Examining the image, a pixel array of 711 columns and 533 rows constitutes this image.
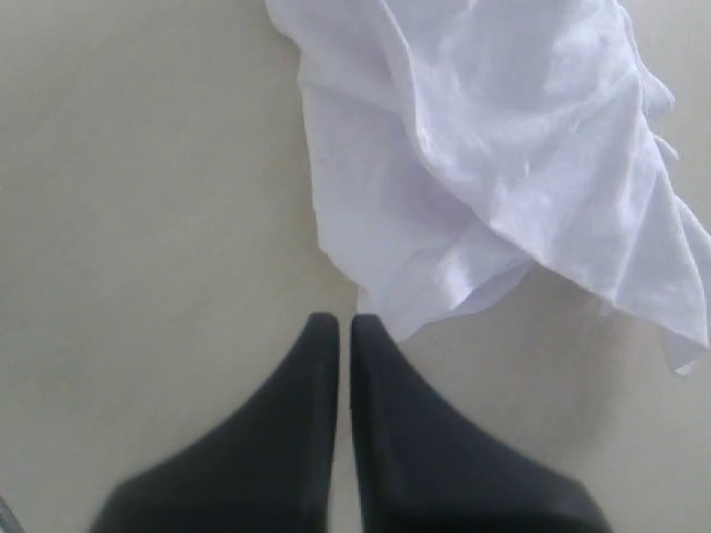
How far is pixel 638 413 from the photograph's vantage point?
32.2 cm

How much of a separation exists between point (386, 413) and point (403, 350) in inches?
8.30

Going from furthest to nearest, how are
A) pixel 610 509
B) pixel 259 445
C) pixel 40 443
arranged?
pixel 610 509 > pixel 40 443 > pixel 259 445

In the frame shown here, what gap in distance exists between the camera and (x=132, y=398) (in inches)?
10.05

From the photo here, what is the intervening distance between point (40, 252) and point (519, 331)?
24.4 cm

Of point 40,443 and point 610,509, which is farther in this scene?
point 610,509

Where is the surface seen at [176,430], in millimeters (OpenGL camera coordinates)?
(-83, -89, -259)

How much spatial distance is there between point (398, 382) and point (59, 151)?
0.23 metres

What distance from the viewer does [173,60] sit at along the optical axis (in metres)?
0.27

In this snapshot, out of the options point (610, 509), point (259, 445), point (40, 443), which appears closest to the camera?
point (259, 445)

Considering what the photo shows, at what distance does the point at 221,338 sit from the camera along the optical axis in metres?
0.27

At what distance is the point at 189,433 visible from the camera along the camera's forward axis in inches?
10.22

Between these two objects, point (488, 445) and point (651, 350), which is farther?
point (651, 350)

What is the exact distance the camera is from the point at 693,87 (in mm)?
359

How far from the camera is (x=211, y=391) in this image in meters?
0.27

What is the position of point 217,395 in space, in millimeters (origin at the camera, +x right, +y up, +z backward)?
(-66, -74, -265)

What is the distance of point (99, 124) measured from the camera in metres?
0.26

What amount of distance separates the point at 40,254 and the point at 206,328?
0.263 ft

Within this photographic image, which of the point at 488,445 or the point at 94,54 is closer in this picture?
the point at 488,445

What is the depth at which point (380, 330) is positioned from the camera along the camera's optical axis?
0.364ft

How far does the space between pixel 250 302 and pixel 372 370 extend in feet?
0.62

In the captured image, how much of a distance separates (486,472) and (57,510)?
251mm

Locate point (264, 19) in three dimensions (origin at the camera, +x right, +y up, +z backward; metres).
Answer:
(-0.046, 0.116, -0.288)
